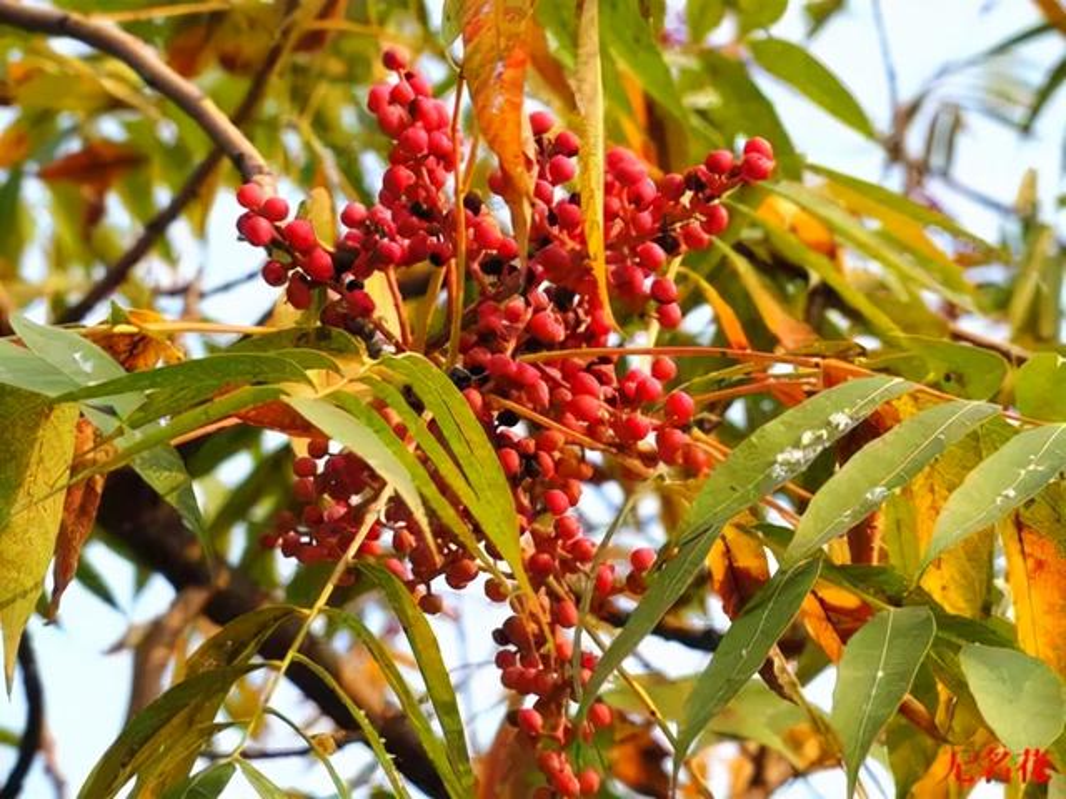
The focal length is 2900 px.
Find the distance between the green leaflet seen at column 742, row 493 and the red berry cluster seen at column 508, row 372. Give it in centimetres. around 7.2 cm
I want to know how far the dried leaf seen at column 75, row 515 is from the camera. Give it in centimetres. around 58.4 cm
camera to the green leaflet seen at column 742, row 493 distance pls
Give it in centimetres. around 53.6 cm
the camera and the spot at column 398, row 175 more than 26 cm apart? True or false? true
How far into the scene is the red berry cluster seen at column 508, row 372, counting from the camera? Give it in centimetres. around 58.8 cm
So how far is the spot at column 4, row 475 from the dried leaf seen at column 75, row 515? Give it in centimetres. around 3.1 cm
